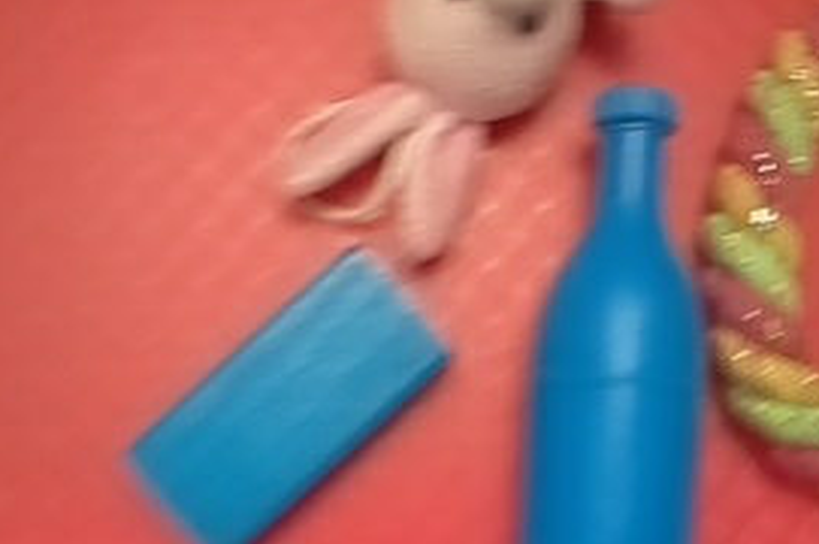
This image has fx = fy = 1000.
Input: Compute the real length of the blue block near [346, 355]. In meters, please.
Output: I'd guess 0.061 m.
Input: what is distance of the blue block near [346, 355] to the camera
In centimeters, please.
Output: Close to 19.3 cm.
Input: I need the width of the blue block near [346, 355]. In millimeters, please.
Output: 29 mm
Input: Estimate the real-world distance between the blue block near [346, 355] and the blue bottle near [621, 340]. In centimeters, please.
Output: 5.2 cm
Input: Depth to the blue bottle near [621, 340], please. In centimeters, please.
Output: I'd say 18.0 cm.
